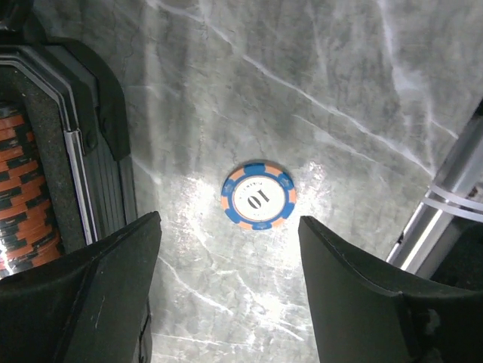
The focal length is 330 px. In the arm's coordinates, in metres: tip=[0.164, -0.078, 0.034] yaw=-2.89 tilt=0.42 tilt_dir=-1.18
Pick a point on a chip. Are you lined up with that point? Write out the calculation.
Chip: pixel (257, 189)
Spot straight below the gripper: (233, 191)
Error right in the picture ≈ 0.013 m
Error up in the picture ≈ 0.001 m
Picture right, in the arm's axes = (cos(yaw), sin(yaw)) = (cos(-2.89), sin(-2.89)) = (-0.969, -0.249)
Picture up, in the arm's axes = (-sin(yaw), cos(yaw)) = (0.249, -0.969)
Move = error right · picture right + error up · picture up = 0.013 · (-0.969, -0.249) + 0.001 · (0.249, -0.969) = (-0.012, -0.004) m
Goal = tip + move = (0.164, -0.078) + (-0.012, -0.004) = (0.152, -0.082) m
Length of the move = √((-0.012)² + (-0.004)²) = 0.013 m
Lined up (within 0.02 m)? 0.013 < 0.02, so yes
